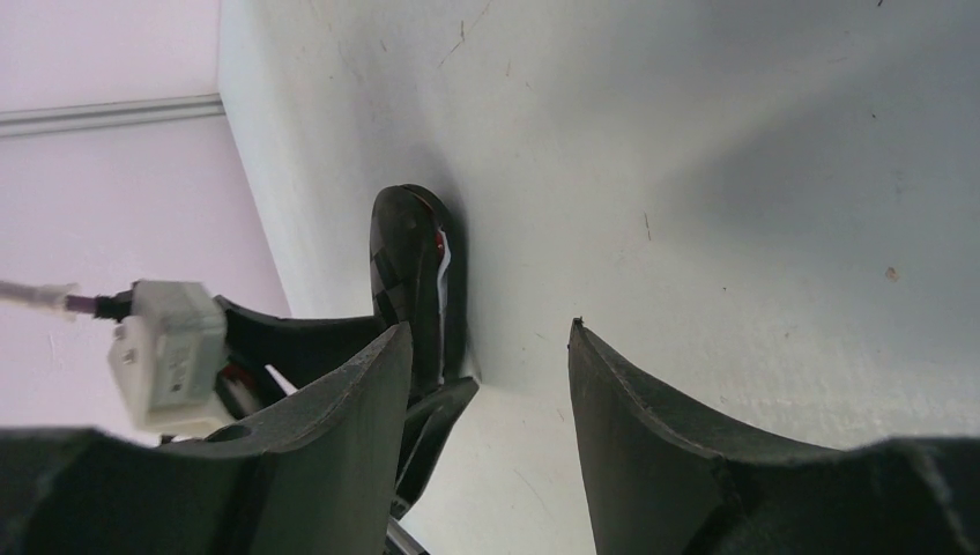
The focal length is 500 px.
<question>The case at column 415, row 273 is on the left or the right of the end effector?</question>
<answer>left</answer>
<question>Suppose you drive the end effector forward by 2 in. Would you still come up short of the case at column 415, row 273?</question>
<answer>Yes.</answer>
